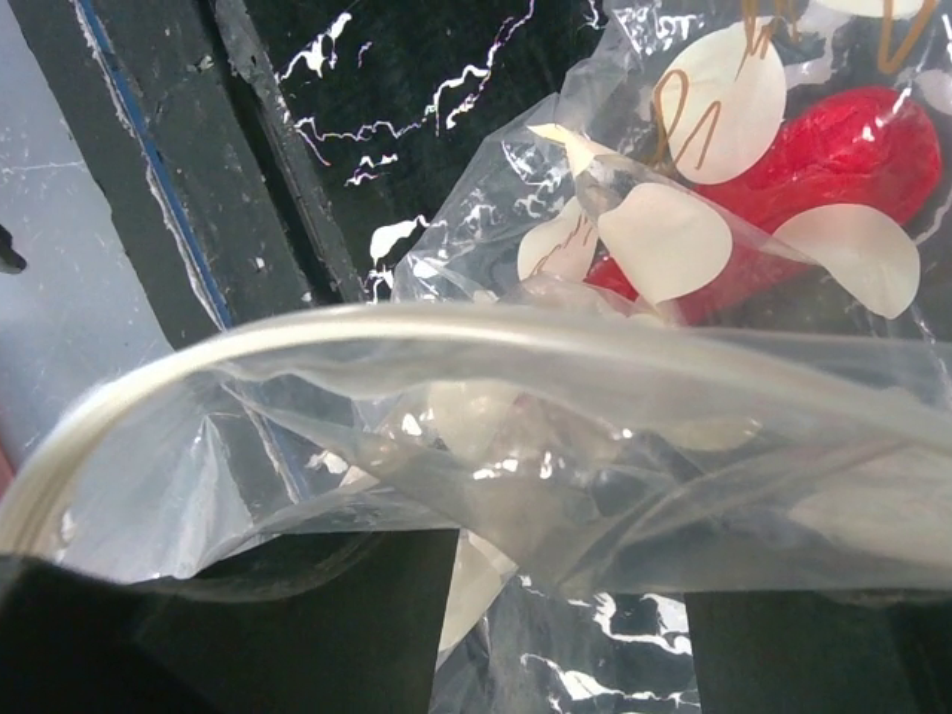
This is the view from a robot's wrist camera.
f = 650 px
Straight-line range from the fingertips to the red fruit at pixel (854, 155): 85mm.
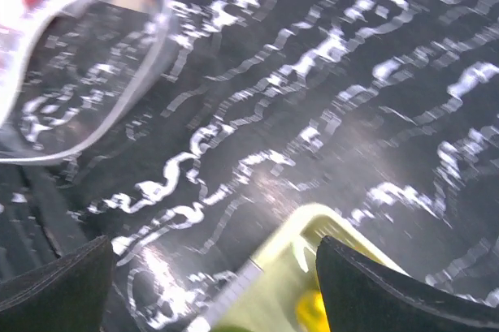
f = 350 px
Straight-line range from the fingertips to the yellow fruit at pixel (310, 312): 173mm.
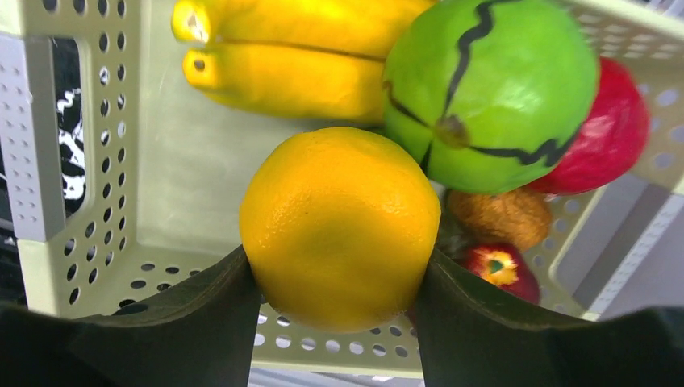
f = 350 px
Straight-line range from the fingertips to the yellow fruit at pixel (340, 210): 49mm.
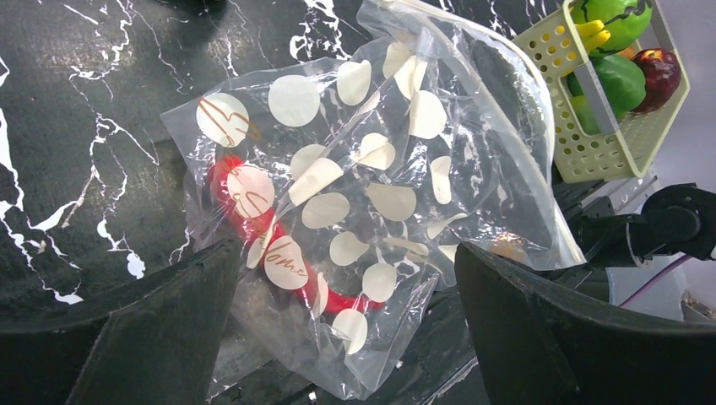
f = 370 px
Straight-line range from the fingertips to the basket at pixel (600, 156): 394mm.
